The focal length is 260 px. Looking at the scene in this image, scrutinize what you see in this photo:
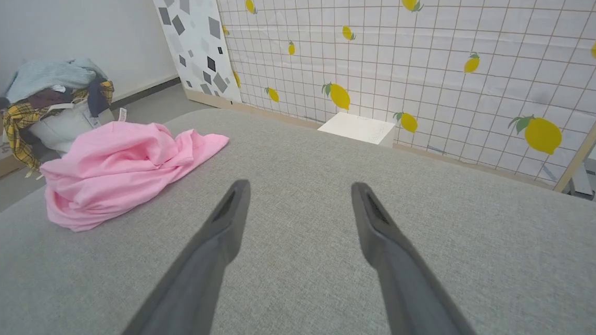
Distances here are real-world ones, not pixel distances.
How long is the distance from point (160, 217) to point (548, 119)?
84.5 cm

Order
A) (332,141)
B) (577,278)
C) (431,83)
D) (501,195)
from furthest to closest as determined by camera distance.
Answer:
(431,83)
(332,141)
(501,195)
(577,278)

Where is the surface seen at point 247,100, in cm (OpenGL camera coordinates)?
(-24.9, 33.5, -128.0)

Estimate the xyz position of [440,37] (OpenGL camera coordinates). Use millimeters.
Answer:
(369, 336, -659)

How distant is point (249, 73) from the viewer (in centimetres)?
116.5

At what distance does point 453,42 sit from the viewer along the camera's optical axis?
0.648 m

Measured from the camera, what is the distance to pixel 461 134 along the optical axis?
757mm

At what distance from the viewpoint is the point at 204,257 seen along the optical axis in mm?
71

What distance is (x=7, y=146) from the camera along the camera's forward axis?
118.9cm

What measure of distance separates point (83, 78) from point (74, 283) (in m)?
1.320

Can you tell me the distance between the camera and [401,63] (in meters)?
0.752

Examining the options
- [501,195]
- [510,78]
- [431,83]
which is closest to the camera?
[501,195]

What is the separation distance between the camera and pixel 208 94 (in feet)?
4.837

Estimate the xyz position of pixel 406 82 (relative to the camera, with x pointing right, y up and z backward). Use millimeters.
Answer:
(326, 254, -771)

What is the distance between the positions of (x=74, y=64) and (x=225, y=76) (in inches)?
27.85

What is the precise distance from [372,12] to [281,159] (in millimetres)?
600

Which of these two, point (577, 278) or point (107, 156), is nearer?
point (577, 278)

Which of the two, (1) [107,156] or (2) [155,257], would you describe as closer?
(2) [155,257]

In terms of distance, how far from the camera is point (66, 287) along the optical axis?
9.68 inches

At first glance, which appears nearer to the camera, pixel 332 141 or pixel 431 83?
pixel 332 141

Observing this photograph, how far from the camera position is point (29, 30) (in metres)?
1.256

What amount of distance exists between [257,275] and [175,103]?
168.0cm

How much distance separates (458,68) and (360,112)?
32.8 cm
